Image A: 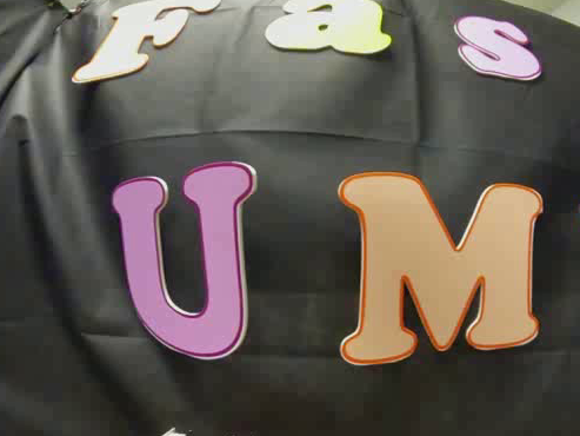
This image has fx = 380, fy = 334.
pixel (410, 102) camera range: 63.3 cm
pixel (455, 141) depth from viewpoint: 59.9 cm
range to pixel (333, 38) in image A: 70.8 cm
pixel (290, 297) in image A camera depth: 54.2 cm
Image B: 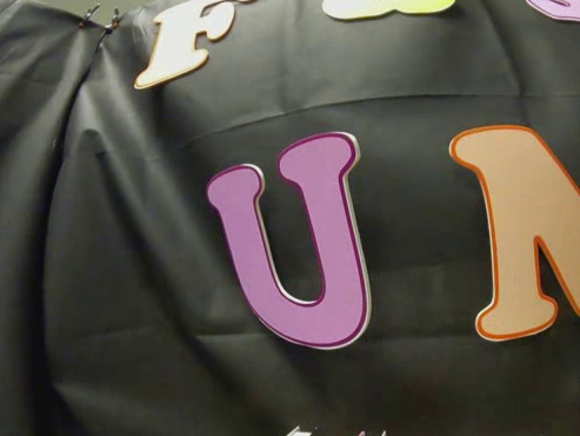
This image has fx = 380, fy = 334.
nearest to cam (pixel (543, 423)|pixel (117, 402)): pixel (543, 423)
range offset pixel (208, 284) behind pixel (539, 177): 18.8 cm
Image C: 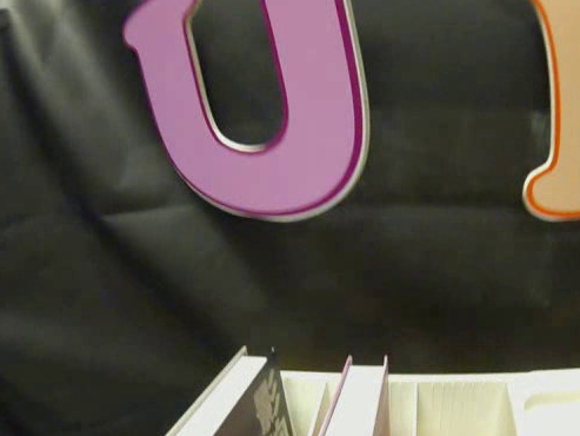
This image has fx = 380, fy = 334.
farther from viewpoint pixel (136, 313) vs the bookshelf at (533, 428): pixel (136, 313)
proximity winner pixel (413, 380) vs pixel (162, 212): pixel (413, 380)
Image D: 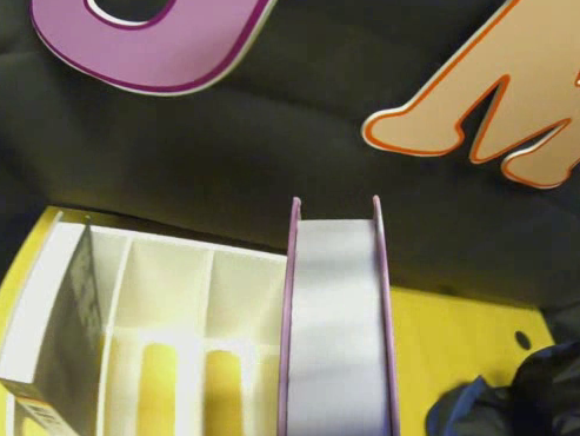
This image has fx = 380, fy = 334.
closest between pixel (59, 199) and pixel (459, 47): pixel (459, 47)
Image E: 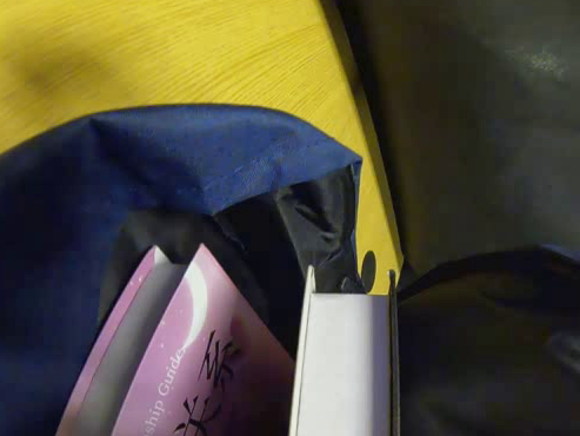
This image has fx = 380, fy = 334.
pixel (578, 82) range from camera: 24.0 cm
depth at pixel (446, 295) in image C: 34.8 cm
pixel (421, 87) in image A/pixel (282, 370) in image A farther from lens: pixel (421, 87) in image A
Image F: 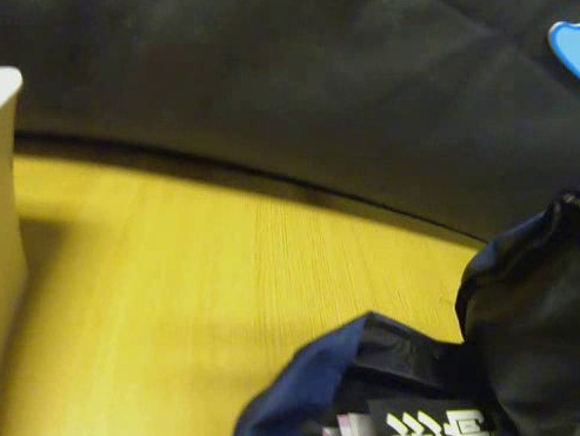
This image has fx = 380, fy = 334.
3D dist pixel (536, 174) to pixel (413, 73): 24.5 cm
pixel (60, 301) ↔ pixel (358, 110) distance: 32.6 cm
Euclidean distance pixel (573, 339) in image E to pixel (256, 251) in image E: 16.4 cm
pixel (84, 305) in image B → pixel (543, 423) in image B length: 78.0 cm
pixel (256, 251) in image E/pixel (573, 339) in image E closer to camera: pixel (573, 339) in image E
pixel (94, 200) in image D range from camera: 46.2 cm
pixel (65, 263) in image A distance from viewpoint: 58.8 cm
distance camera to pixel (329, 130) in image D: 36.4 cm
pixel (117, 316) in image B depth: 59.1 cm
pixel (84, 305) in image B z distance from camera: 57.2 cm
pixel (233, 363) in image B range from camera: 58.0 cm
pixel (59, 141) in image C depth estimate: 41.2 cm
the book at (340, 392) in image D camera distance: 10.1 cm
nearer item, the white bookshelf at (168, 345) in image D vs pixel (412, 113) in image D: pixel (412, 113) in image D
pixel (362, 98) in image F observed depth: 34.3 cm
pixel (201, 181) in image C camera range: 38.0 cm
